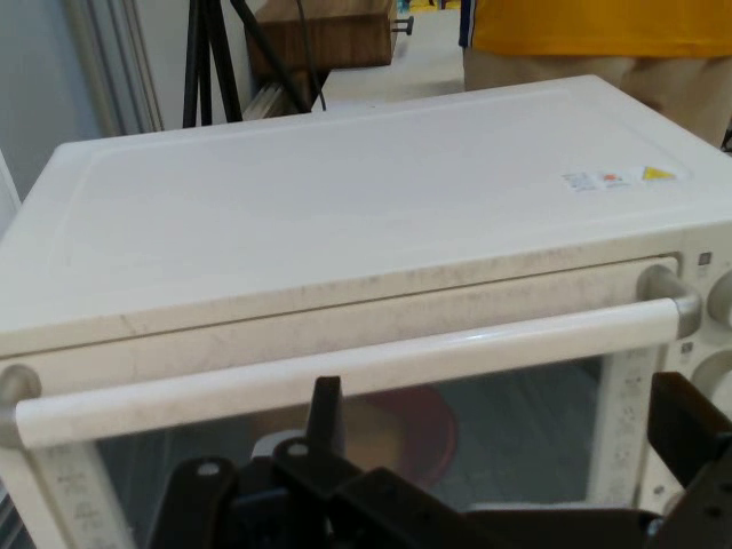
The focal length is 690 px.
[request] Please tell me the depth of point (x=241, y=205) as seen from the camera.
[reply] ~49cm
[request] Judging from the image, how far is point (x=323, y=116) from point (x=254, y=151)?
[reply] ~9cm
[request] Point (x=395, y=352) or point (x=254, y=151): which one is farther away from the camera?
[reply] point (x=254, y=151)
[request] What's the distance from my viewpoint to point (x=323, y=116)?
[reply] ~65cm
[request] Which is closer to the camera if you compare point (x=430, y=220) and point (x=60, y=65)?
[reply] point (x=430, y=220)
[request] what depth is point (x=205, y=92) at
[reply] ~97cm
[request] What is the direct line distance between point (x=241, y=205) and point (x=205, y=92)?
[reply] ~54cm
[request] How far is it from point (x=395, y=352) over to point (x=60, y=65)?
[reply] ~91cm
